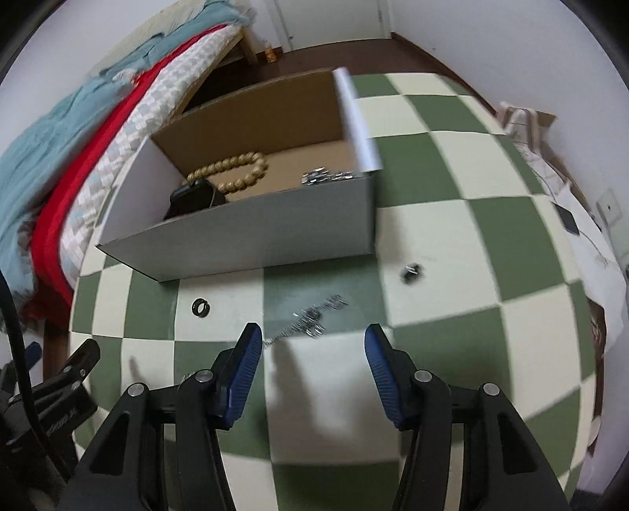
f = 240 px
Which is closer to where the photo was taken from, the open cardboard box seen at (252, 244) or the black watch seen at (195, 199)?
The open cardboard box
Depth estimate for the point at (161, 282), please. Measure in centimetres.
About 18.2 centimetres
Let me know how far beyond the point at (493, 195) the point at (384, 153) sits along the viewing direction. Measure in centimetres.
About 3.6 centimetres
